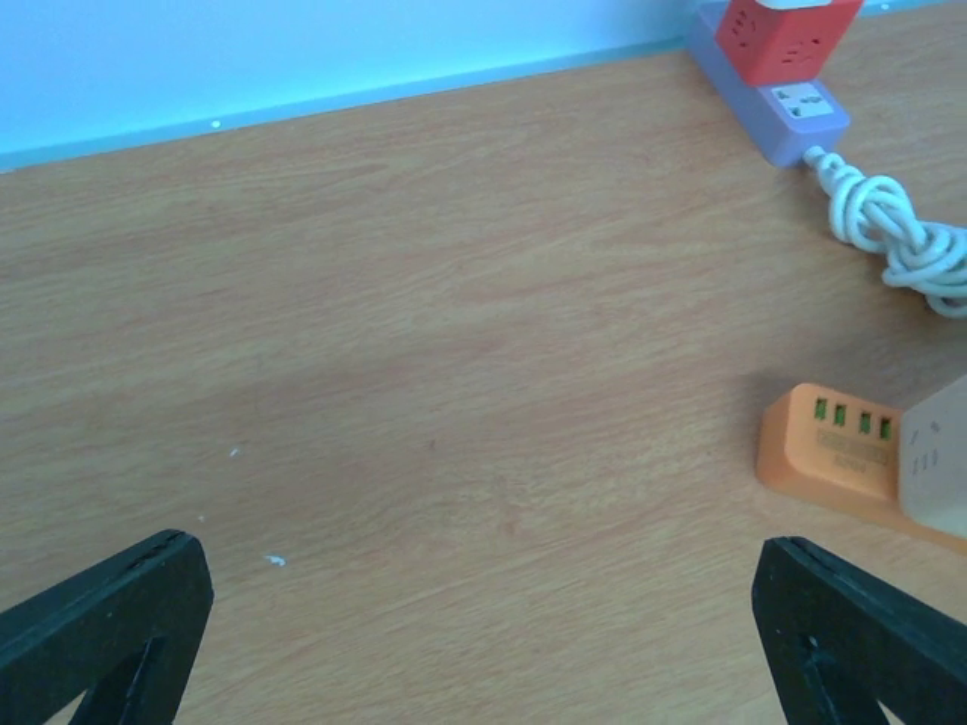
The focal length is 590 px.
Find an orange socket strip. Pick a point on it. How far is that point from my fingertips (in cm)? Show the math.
Where the fingertips would meet: at (482, 567), depth ≈ 9.5 cm
Orange socket strip: at (827, 444), depth ≈ 28.3 cm
Forward = object depth − fingertip depth = 28.3 − 9.5 = 18.8 cm
Right of the fingertips ≈ 16.7 cm
Down from the fingertips ≈ 0.8 cm
Straight-line distance = √(forward² + right² + down²) = √(18.8² + 16.7² + 0.8²) = 25.2 cm
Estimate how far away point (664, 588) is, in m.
0.274
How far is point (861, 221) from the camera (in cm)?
36.5
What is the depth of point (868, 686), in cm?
6.8
